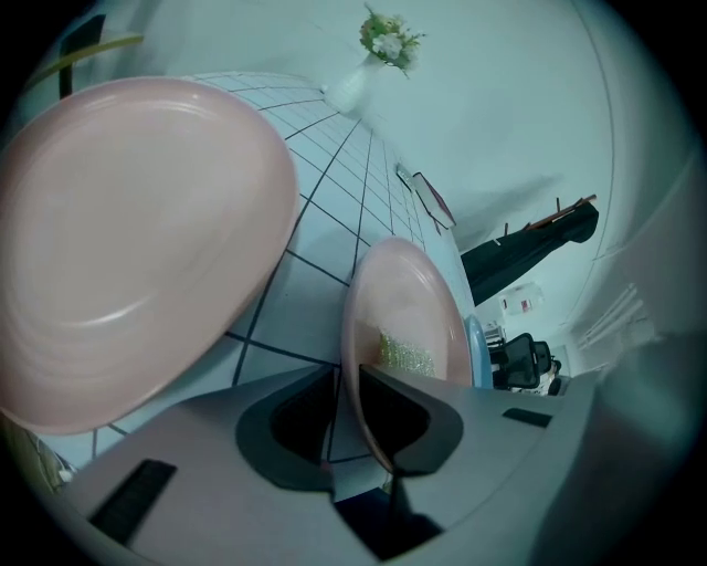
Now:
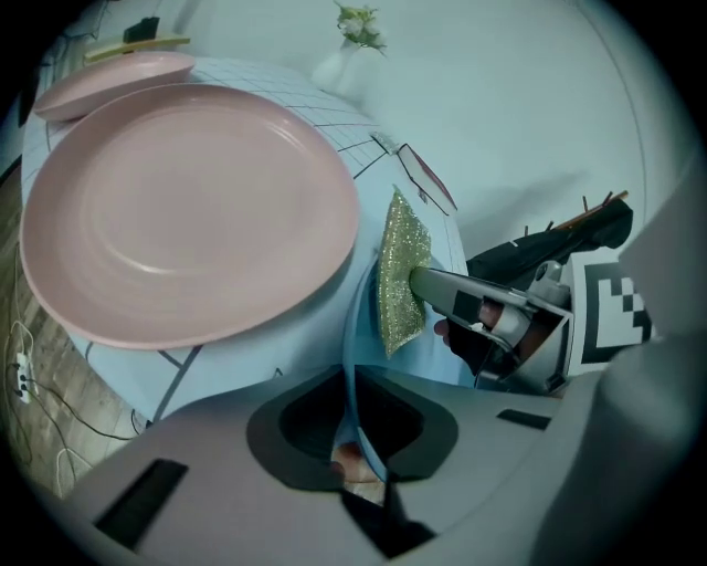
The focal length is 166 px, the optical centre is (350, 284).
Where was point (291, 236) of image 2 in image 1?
[445, 355]
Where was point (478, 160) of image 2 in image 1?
[469, 170]
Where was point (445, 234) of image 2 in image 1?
[454, 257]
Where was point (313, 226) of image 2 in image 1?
[447, 343]
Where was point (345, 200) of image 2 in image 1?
[456, 321]
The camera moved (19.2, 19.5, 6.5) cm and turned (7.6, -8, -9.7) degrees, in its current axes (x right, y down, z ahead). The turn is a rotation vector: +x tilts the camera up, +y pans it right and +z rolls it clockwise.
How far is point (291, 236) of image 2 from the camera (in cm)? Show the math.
In image 1: (445, 355)
Lens distortion: too large to triangulate
Depth ≈ 11.7 cm
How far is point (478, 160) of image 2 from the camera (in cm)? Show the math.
In image 1: (469, 170)
Lens distortion: too large to triangulate
Depth ≈ 56.6 cm
